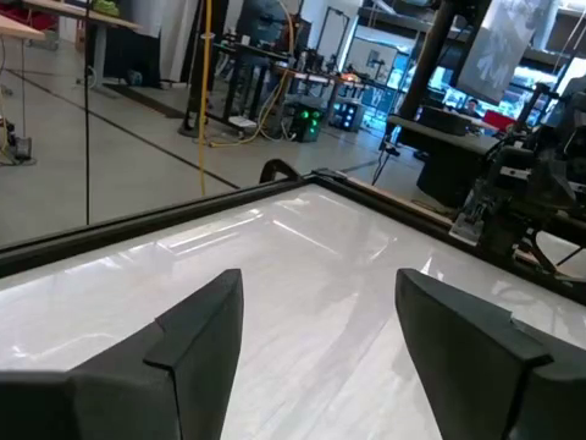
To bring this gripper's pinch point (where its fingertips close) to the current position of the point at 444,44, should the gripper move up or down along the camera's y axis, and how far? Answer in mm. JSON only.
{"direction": "up", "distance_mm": 473}

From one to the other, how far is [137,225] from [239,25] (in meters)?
3.928

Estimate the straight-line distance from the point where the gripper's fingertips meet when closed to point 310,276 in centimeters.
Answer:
35.0

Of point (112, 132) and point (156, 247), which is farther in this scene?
point (112, 132)

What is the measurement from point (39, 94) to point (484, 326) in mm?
4566

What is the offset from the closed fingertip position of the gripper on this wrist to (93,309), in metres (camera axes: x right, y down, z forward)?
(-0.167, 0.052, 0.200)

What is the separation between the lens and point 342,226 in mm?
633

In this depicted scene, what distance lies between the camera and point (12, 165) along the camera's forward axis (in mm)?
2327

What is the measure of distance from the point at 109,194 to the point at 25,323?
2.237 metres

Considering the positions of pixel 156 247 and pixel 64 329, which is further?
pixel 156 247

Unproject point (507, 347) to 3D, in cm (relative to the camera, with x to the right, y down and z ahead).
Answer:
(3.4, 2.0, 6.3)

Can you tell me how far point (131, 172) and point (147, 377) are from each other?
2889 mm

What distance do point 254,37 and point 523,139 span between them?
12.685 feet

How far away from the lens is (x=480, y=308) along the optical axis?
80 mm

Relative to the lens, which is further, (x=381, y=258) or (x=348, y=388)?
(x=381, y=258)

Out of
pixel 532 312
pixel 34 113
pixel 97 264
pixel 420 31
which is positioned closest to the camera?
pixel 97 264

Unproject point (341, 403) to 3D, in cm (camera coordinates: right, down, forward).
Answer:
(3.6, 13.8, 29.4)

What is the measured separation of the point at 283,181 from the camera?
0.720 m

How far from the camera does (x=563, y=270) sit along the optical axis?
709 millimetres

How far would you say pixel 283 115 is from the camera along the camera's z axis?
14.974ft

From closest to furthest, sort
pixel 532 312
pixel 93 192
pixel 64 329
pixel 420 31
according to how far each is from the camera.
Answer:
pixel 64 329 → pixel 532 312 → pixel 93 192 → pixel 420 31

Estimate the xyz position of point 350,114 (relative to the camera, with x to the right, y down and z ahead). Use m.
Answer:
(0.722, -1.322, 4.982)

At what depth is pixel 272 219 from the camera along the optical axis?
22.94 inches

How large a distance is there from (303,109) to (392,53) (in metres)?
1.226

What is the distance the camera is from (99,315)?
307 mm

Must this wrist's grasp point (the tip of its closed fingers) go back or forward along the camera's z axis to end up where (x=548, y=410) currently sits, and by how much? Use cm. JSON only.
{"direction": "back", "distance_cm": 5.6}

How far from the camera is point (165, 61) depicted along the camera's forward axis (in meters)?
5.150
